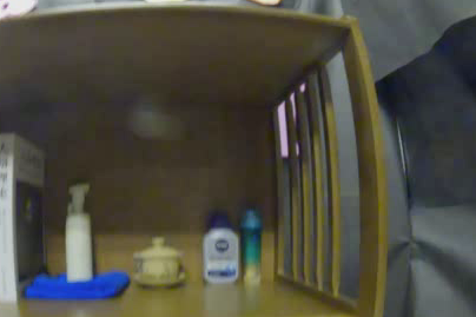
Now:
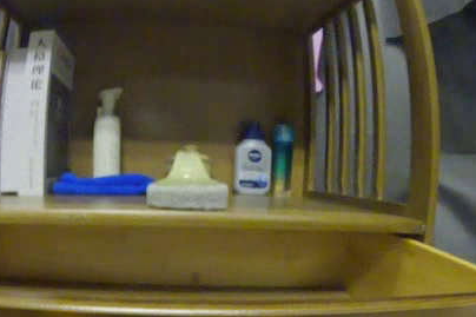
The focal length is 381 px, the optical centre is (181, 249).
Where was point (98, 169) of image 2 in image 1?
[71, 269]
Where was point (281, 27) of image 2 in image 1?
[246, 102]
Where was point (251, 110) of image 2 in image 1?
[219, 194]
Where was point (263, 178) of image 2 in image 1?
[231, 267]
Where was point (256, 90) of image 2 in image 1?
[223, 171]
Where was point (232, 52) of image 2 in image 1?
[197, 134]
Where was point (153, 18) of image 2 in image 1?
[117, 103]
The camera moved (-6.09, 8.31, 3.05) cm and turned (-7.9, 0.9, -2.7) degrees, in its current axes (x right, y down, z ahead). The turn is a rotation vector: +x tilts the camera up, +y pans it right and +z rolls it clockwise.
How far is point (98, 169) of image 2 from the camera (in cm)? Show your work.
Match in image 1: (71, 269)
Lens distortion: too large to triangulate
Estimated depth: about 60.0 cm
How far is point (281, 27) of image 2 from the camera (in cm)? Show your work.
Match in image 1: (246, 102)
Lens distortion: too large to triangulate
Estimated depth: about 57.5 cm
